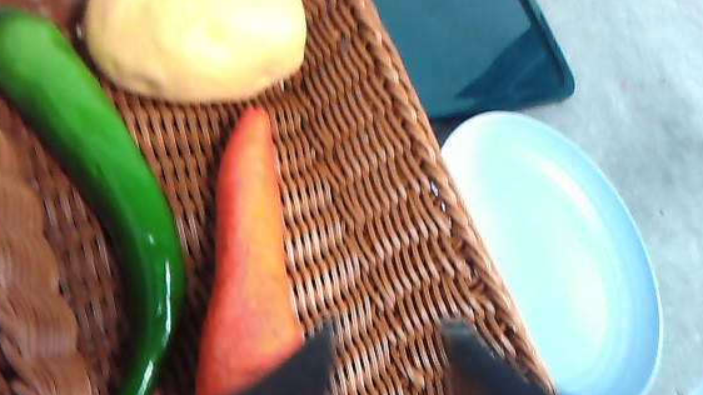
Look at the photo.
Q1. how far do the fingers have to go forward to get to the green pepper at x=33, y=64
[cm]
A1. 9.6

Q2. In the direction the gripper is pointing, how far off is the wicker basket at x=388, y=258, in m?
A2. 0.144

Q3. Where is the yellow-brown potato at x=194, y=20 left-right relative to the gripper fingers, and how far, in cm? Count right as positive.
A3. -7.6

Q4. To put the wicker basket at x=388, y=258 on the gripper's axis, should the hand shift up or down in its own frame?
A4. down

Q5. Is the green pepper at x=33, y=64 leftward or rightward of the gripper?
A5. left

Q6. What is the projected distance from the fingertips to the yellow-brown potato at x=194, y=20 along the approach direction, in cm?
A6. 12.0

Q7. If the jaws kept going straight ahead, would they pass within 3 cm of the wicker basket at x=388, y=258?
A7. No

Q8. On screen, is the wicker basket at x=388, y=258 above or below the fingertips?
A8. Above

